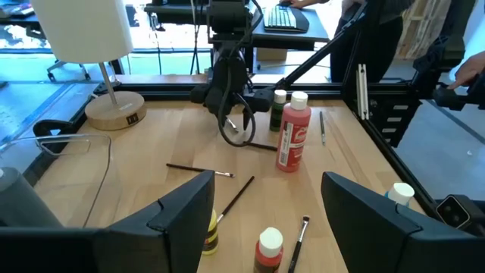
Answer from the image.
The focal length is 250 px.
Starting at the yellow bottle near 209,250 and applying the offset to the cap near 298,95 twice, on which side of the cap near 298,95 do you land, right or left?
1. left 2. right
2.
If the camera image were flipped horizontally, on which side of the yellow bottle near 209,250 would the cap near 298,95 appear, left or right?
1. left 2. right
1.
